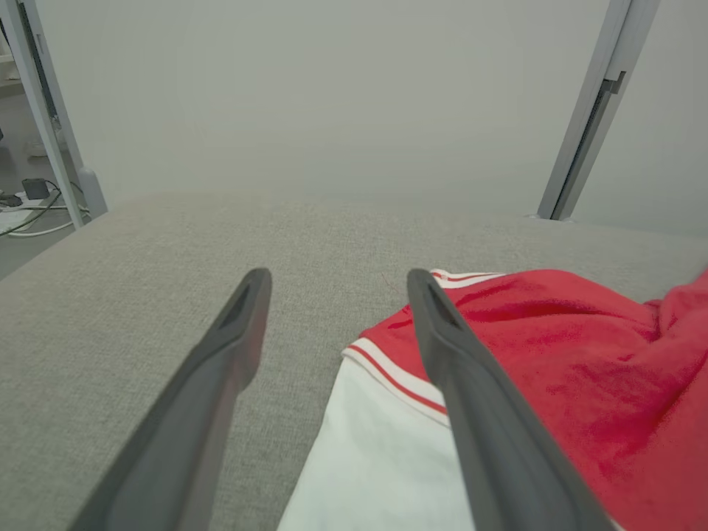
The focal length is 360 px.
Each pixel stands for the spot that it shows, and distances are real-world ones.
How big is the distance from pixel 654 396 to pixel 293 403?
175 millimetres

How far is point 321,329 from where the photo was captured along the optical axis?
0.241m

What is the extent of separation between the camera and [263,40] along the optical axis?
59.5cm

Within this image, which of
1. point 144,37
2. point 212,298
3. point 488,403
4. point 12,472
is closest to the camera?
point 488,403

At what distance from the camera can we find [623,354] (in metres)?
0.182

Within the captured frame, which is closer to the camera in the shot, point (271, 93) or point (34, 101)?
point (271, 93)

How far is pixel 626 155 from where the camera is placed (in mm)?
618

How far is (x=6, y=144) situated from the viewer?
5.058 ft

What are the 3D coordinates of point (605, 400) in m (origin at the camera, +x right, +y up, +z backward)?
(0.115, -0.062, -0.166)

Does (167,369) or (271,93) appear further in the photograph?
(271,93)

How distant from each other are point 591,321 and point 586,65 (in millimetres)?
541

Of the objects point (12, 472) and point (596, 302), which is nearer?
point (12, 472)

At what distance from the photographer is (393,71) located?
1.954 feet

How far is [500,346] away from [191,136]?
2.354 ft

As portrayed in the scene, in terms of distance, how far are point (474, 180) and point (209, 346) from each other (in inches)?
26.66

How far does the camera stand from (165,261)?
0.997 feet

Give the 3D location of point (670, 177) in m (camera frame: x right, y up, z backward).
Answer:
(0.560, 0.156, -0.625)

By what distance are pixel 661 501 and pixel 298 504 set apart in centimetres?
14.9

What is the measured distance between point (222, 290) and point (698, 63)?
0.754 meters

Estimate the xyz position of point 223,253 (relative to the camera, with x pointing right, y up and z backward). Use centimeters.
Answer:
(-11.5, 1.1, -31.6)

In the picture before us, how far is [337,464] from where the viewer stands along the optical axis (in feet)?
0.566

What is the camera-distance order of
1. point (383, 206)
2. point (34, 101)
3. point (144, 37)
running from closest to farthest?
point (383, 206)
point (144, 37)
point (34, 101)

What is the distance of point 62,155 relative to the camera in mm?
900
